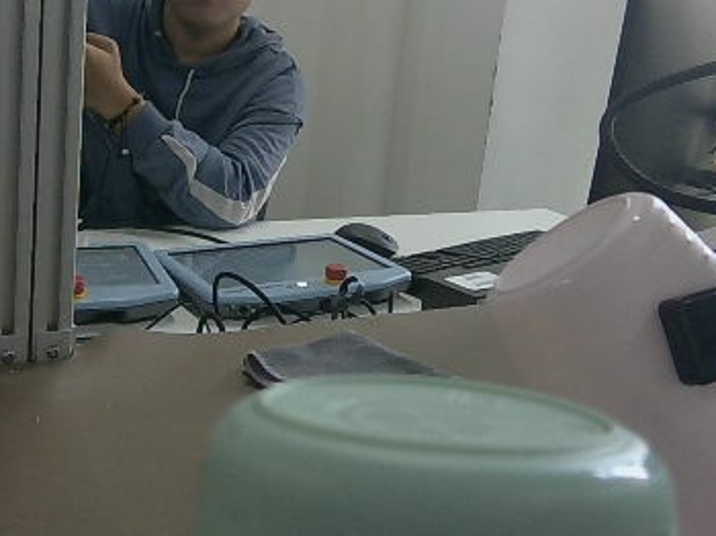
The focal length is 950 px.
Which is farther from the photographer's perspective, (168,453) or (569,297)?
(168,453)

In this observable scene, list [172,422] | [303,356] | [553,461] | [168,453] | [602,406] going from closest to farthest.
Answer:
[553,461], [602,406], [168,453], [172,422], [303,356]

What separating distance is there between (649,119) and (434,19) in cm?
151.0

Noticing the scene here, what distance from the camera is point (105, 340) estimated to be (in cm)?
76.6

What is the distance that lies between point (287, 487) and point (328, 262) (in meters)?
1.187

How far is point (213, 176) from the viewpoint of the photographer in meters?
1.477

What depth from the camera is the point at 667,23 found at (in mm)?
1030

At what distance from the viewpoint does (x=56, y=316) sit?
0.702 metres

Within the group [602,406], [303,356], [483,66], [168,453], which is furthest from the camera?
[483,66]

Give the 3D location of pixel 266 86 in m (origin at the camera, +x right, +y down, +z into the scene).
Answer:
(-0.157, -0.313, 1.622)

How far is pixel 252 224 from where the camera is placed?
1.570 metres

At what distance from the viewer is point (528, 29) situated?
242.2cm

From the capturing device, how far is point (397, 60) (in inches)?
101.60

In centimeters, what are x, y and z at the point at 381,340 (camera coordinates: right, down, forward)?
(2.0, 6.3, 84.1)

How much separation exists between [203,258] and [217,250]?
45mm

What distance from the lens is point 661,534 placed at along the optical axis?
137 millimetres

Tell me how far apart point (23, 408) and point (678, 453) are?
46.6cm

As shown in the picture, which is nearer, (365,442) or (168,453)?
(365,442)

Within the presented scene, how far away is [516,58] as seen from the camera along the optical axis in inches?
95.40

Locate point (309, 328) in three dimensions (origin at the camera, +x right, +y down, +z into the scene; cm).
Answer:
(-4.3, 5.3, 84.8)

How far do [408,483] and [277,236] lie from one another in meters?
1.410

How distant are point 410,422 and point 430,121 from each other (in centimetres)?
246.3

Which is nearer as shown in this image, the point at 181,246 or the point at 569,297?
the point at 569,297
